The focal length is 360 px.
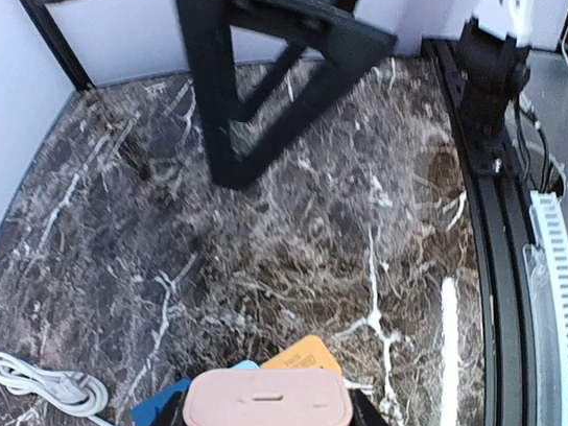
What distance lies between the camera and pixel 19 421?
0.997 ft

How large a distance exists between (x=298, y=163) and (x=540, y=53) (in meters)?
0.519

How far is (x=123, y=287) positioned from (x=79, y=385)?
0.129 m

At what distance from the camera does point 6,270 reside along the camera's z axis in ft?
1.400

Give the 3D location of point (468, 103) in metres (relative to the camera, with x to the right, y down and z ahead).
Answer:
(0.238, -0.140, 0.407)

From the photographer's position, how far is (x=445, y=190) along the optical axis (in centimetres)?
39.2

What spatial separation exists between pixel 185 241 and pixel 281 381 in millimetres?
340

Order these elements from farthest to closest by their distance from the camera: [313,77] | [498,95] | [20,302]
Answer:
[20,302]
[498,95]
[313,77]

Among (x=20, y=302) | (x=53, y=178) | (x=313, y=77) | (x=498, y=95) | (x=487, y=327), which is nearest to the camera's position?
(x=313, y=77)

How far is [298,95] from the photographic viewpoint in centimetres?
11.4

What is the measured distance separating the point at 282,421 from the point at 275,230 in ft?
1.069

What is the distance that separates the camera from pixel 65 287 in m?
0.398

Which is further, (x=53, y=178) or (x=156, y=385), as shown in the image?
(x=53, y=178)

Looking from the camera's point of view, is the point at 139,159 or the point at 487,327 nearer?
the point at 487,327

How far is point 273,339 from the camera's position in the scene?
33.4 cm

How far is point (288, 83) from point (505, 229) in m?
0.372

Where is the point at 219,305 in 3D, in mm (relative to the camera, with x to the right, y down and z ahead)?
(-66, 96, 361)

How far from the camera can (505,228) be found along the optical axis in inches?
14.06

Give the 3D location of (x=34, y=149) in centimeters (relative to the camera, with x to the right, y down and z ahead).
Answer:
(-49.7, -13.0, 59.0)

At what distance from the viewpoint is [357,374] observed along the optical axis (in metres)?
0.305

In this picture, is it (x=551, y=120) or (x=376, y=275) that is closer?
(x=376, y=275)

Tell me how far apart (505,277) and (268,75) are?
311 millimetres

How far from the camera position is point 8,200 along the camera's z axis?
526mm
